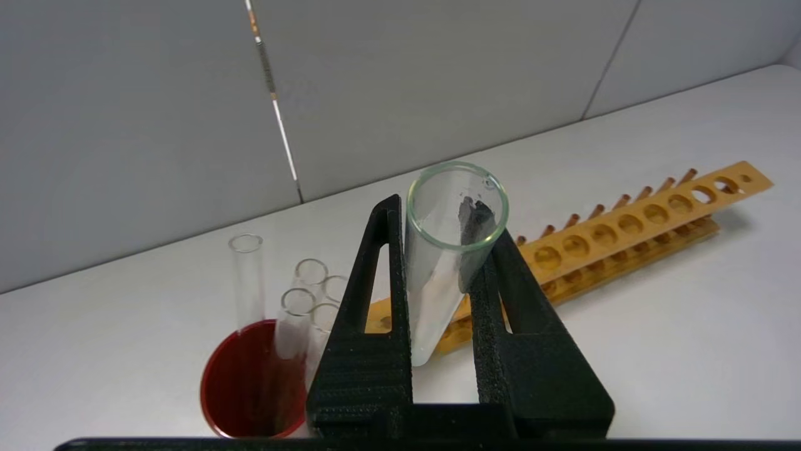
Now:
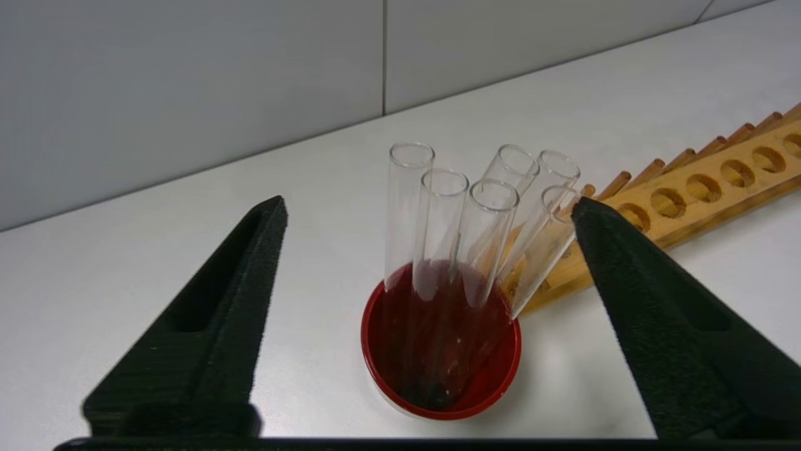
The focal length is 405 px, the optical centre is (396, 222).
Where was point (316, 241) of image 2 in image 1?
[228, 311]
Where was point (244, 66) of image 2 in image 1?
[171, 174]
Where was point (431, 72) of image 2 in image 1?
[337, 170]
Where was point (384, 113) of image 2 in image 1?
[302, 201]
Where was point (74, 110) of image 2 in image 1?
[34, 210]
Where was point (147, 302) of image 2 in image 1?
[80, 362]
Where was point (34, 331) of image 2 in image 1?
out of view
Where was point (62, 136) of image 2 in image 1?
[24, 229]
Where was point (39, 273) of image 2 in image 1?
out of view
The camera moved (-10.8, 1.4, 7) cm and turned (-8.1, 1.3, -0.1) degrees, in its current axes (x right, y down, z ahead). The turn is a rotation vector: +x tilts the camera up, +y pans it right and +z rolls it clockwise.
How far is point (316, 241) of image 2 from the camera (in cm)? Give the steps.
In image 1: (228, 311)
Lens distortion: small
Without the rotation = (228, 311) rotated by (8.1, -1.3, 0.1) degrees = (221, 253)
Parallax in x = 221 − 316 = -95 px
Pixels from centre = 221 − 396 = -175 px
Depth = (focal length × move right − pixels from centre × move ahead) / parallax = (405 × (-10.8) − (-175) × 7) / (-95) = (-4374 − (-1225)) / (-95) = -3149 / (-95) = 33.1 cm
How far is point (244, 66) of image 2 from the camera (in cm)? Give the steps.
In image 1: (171, 174)
Lens distortion: small
Without the rotation = (171, 174) rotated by (8.1, -1.3, 0.1) degrees = (152, 113)
Parallax in x = 152 − 244 = -92 px
Pixels from centre = 152 − 396 = -244 px
Depth = (focal length × move right − pixels from centre × move ahead) / parallax = (405 × (-10.8) − (-244) × 7) / (-92) = (-4374 − (-1708)) / (-92) = -2666 / (-92) = 29.0 cm
